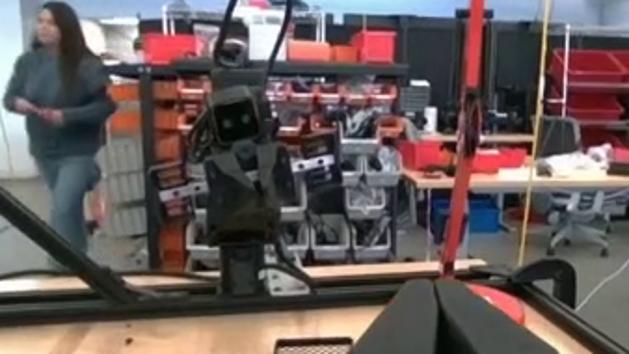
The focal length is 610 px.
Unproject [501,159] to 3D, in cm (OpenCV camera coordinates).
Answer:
(80.9, -7.6, 252.5)

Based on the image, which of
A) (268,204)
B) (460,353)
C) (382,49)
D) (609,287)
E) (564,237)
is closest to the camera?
(460,353)

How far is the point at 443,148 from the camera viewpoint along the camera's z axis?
2.80 m

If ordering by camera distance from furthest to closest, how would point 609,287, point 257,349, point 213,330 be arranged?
1. point 609,287
2. point 213,330
3. point 257,349

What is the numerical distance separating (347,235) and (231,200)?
1848 mm

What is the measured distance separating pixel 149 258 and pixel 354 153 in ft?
3.47

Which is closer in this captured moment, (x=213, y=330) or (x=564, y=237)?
(x=213, y=330)

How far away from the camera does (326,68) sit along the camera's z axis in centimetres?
233.1

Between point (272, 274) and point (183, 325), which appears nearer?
point (183, 325)

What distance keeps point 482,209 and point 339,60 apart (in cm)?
175.7

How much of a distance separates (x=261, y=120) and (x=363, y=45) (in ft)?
6.15

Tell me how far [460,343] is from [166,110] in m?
2.64

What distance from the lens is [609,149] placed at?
8.824ft

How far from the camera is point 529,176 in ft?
7.83

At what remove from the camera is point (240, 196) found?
0.56 metres

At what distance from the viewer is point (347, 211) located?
237.0 cm

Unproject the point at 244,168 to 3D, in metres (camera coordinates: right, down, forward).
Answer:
(-0.066, -0.008, 0.589)

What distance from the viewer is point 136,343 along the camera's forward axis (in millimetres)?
668

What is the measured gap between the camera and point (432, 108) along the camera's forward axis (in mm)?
3725

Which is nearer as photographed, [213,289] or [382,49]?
[213,289]

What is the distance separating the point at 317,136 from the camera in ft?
7.58

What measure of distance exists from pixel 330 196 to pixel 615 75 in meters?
2.82

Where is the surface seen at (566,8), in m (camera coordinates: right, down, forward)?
(2.271, -1.515, 5.235)
